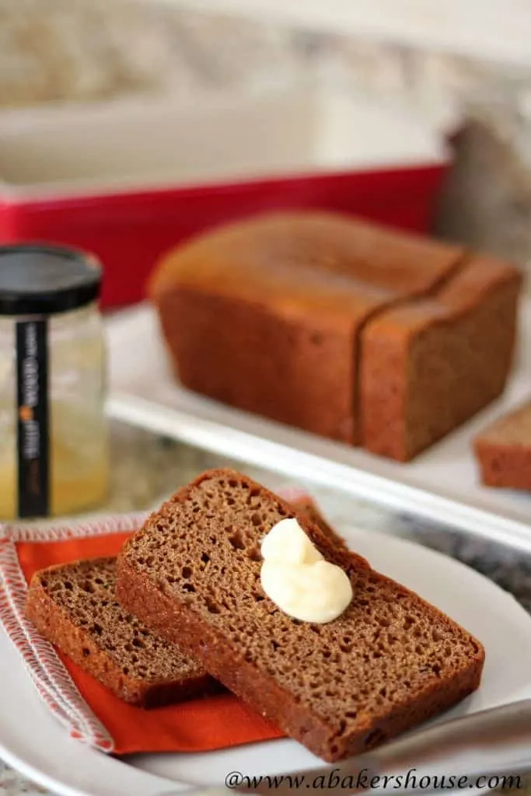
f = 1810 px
- the dark brown cake near (340, 326) width across: 9.1 cm.
- distance between the dark brown cake near (340, 326) and the second slice of cake near (279, 648): 19.8 cm.
- width of the jar label: 1.1 cm.
- physical length of the dark brown cake near (340, 326): 15.1 cm.
